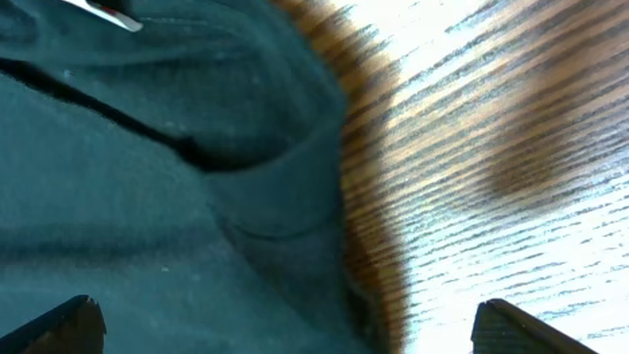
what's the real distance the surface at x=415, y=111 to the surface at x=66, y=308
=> I get 9.2 cm.
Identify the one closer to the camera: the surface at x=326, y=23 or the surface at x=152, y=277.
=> The surface at x=326, y=23 is in front.
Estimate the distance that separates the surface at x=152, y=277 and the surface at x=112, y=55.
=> Roughly 7.9 cm in a straight line.
